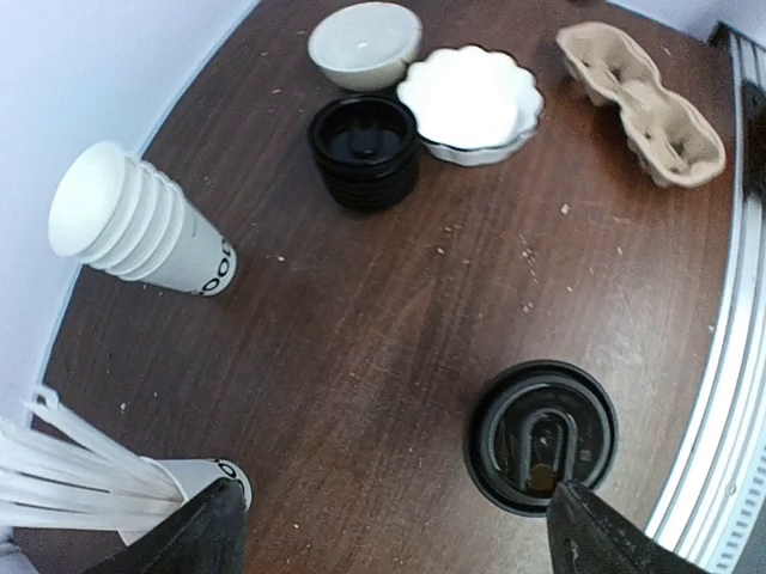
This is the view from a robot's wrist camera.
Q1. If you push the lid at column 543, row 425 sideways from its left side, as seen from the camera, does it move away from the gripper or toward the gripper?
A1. away from the gripper

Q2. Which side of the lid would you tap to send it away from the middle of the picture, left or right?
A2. left

